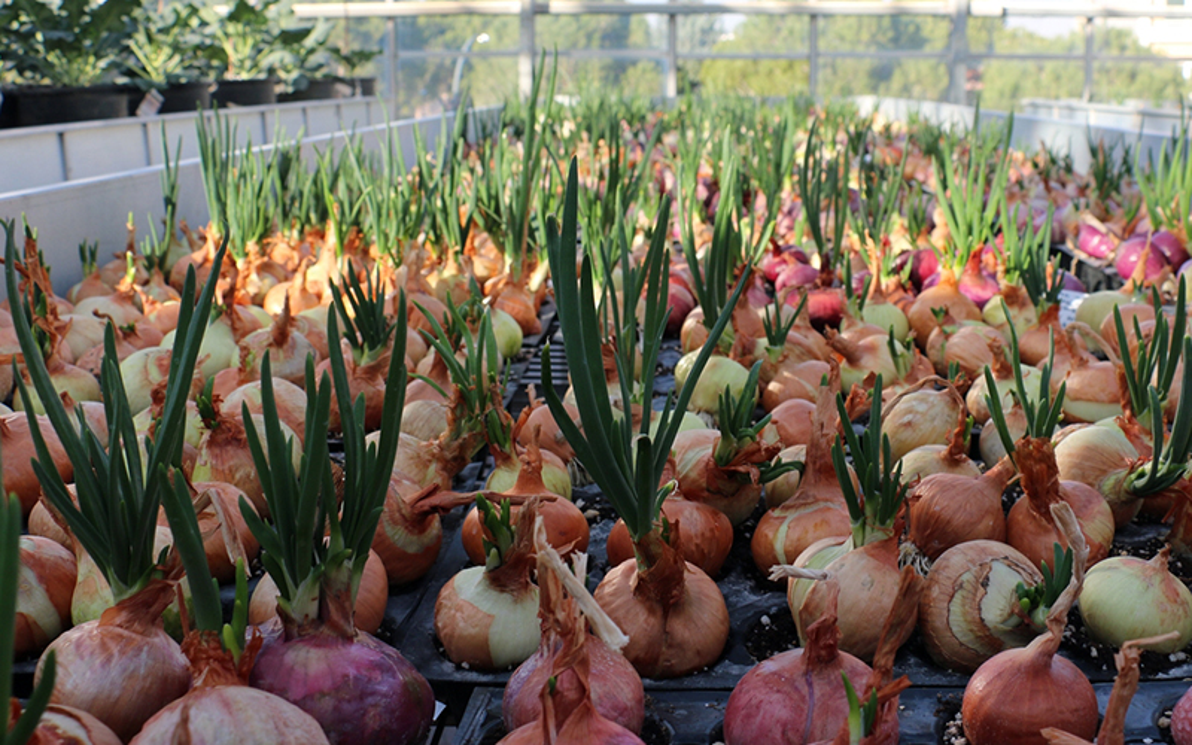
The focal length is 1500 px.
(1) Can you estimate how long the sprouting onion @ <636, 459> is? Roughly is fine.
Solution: 264 mm
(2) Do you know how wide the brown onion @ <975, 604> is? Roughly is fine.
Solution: 71 mm
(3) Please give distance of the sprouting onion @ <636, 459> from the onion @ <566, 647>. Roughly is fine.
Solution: 123 mm
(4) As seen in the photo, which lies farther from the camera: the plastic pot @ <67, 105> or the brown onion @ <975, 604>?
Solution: The plastic pot
